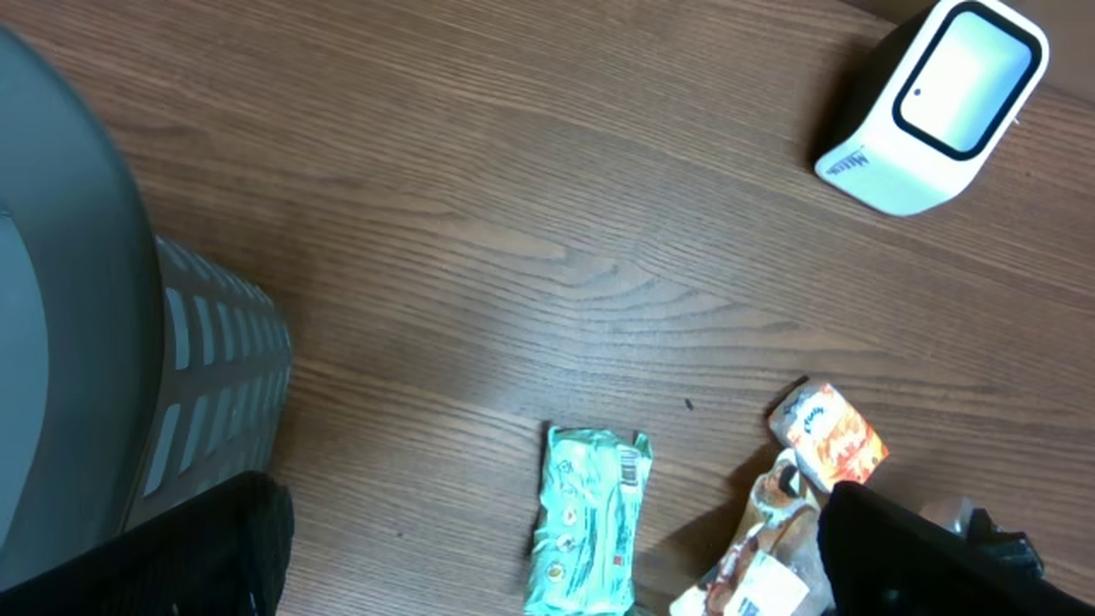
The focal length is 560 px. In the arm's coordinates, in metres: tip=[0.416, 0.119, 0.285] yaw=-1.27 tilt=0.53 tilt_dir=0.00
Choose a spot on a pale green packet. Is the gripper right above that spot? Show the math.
Pale green packet: at (594, 464)
Going straight down, the gripper lands at: (476, 379)
Gap right in the image ≈ 0.077 m
Gap up in the image ≈ -0.055 m
Image right, in the arm's axes = (cos(yaw), sin(yaw)) = (cos(-1.27), sin(-1.27)) = (0.296, -0.955)
Image up, in the arm's axes = (-sin(yaw), cos(yaw)) = (0.955, 0.296)
Move = gap right × image right + gap up × image up = 0.077 × (0.296, -0.955) + (-0.055) × (0.955, 0.296) = (-0.030, -0.090) m
Goal = tip + move = (0.416, 0.119) + (-0.030, -0.090) = (0.386, 0.029) m
Length of the move = √((-0.030)² + (-0.090)²) = 0.095 m
Lined up (within 0.02 m)? 0.095 ≥ 0.02, so no
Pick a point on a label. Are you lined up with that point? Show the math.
Label: at (774, 587)
Going straight down, the gripper lands at: (476, 379)
Gap right in the image ≈ 0.193 m
Gap up in the image ≈ -0.134 m
Image right, in the arm's axes = (cos(yaw), sin(yaw)) = (cos(-1.27), sin(-1.27)) = (0.296, -0.955)
Image up, in the arm's axes = (-sin(yaw), cos(yaw)) = (0.955, 0.296)
Move = gap right × image right + gap up × image up = 0.193 × (0.296, -0.955) + (-0.134) × (0.955, 0.296) = (-0.071, -0.224) m
Goal = tip + move = (0.416, 0.119) + (-0.071, -0.224) = (0.345, -0.105) m
Length of the move = √((-0.071)² + (-0.224)²) = 0.235 m
Lined up (within 0.02 m)? 0.235 ≥ 0.02, so no
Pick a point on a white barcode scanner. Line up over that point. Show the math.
White barcode scanner: at (955, 67)
Going straight down, the gripper lands at: (476, 379)
Gap right in the image ≈ 0.302 m
Gap up in the image ≈ 0.206 m
Image right, in the arm's axes = (cos(yaw), sin(yaw)) = (cos(-1.27), sin(-1.27)) = (0.296, -0.955)
Image up, in the arm's axes = (-sin(yaw), cos(yaw)) = (0.955, 0.296)
Move = gap right × image right + gap up × image up = 0.302 × (0.296, -0.955) + 0.206 × (0.955, 0.296) = (0.286, -0.227) m
Goal = tip + move = (0.416, 0.119) + (0.286, -0.227) = (0.702, -0.108) m
Length of the move = √(0.286² + (-0.227)²) = 0.365 m
Already lined up (within 0.02 m)? 0.365 ≥ 0.02, so no
